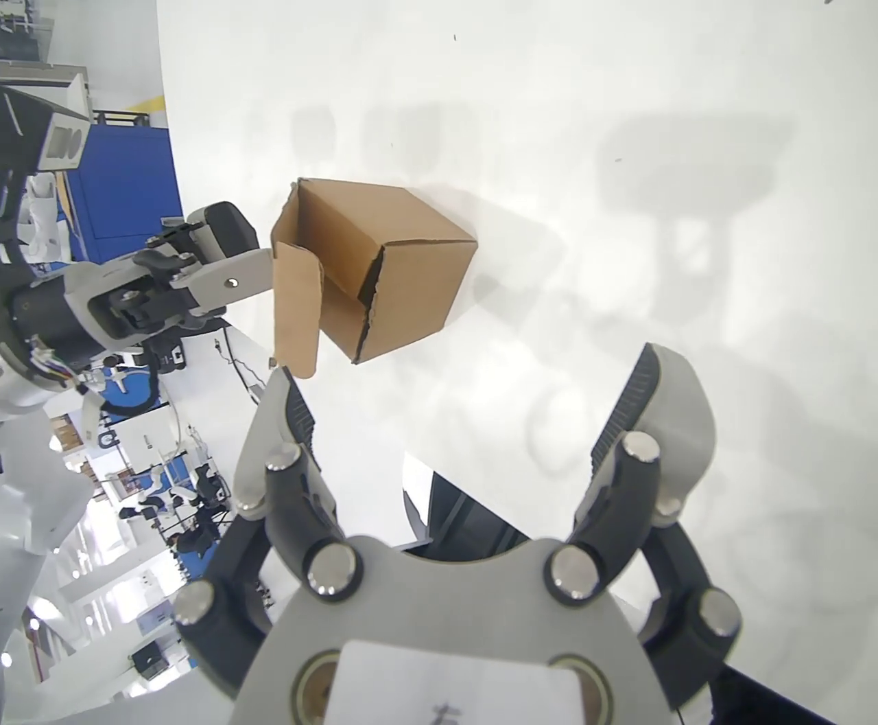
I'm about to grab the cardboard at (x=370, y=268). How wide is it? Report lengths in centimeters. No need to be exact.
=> about 12 cm
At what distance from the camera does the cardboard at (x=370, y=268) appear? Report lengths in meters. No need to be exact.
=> about 0.16 m
